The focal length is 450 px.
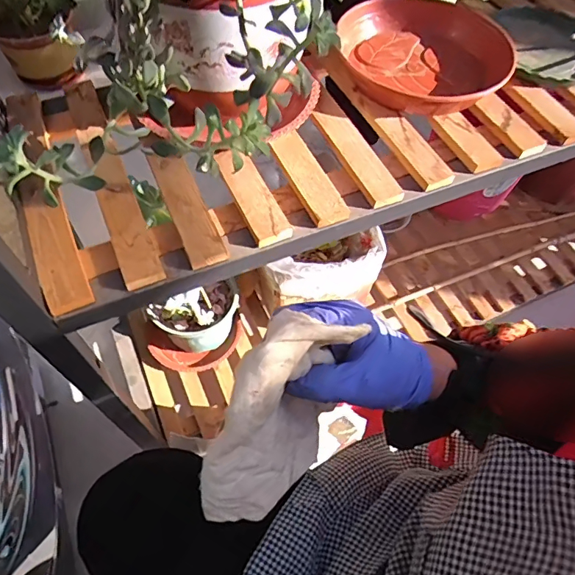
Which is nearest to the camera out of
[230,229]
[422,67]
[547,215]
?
[230,229]

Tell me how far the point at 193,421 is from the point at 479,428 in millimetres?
527

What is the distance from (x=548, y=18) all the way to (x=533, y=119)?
0.21 meters

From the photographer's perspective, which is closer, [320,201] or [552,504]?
[552,504]

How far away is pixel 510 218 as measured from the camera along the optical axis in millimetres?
1032

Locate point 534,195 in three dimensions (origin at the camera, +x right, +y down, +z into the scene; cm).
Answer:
(56.5, -20.9, 103.1)

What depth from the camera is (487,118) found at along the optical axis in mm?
441

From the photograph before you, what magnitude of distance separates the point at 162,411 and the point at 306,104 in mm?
569

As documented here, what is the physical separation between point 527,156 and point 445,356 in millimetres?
215

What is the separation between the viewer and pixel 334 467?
0.46 m

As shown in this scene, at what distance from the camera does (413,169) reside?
0.40 m

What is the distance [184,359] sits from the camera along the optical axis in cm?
82.5

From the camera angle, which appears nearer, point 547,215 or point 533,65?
point 533,65

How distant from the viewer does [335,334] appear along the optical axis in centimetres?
26.4

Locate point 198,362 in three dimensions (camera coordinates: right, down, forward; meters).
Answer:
(-0.163, 0.137, 0.822)

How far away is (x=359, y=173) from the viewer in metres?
0.40

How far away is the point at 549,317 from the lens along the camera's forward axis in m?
1.07

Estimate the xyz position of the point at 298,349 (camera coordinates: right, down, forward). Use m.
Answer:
(0.006, 0.036, 0.263)

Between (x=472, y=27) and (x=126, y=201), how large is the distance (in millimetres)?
387

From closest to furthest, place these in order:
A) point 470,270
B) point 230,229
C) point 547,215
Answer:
1. point 230,229
2. point 470,270
3. point 547,215

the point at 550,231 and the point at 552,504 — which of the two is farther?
the point at 550,231

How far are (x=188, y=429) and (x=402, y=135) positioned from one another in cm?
58.3

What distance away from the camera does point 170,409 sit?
77.5 cm
